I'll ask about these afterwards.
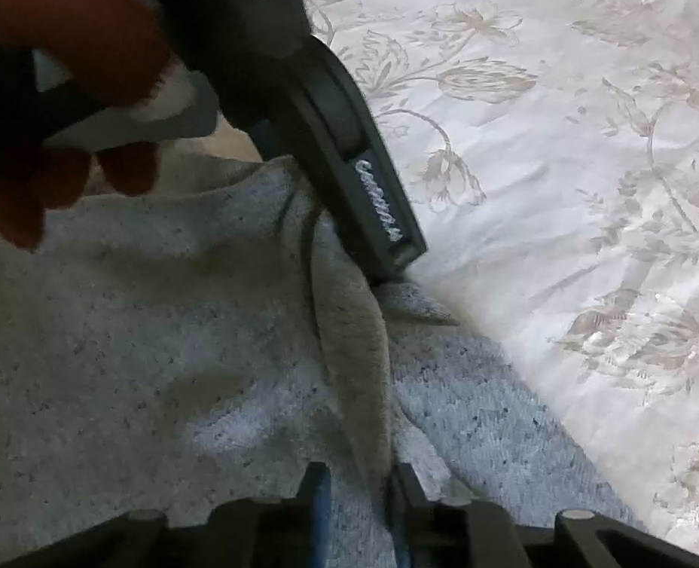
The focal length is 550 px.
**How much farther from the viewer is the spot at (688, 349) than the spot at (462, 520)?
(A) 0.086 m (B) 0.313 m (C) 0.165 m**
A

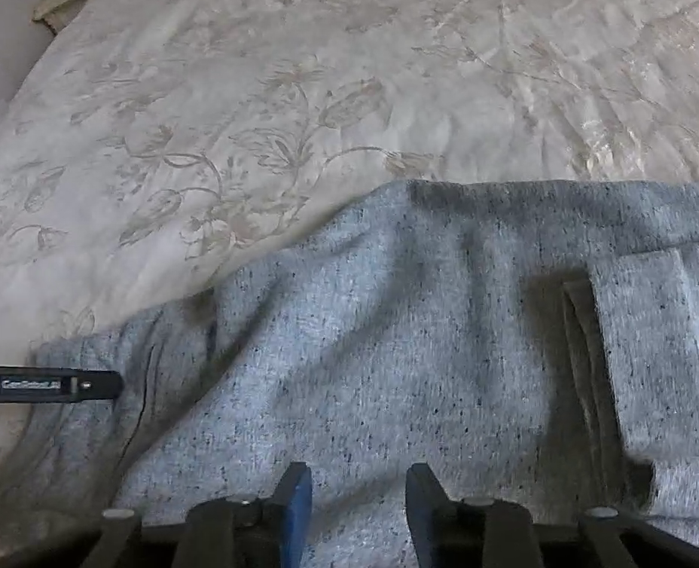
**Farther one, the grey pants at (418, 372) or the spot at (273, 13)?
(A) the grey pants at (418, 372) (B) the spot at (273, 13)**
B

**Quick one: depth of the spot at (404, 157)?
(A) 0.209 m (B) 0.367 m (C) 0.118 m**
B

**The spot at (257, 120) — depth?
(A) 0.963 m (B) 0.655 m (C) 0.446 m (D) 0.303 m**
C

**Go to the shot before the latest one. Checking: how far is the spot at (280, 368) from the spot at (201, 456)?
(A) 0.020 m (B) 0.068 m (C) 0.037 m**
C

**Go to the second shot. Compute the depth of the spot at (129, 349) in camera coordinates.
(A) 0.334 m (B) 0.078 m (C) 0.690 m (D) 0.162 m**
A

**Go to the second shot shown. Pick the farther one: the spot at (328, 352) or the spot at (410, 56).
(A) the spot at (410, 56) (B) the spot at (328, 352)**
A

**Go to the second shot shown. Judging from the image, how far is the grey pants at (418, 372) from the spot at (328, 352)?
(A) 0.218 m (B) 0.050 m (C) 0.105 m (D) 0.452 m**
B

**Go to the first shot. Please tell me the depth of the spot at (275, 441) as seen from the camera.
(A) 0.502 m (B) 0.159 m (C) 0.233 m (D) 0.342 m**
B

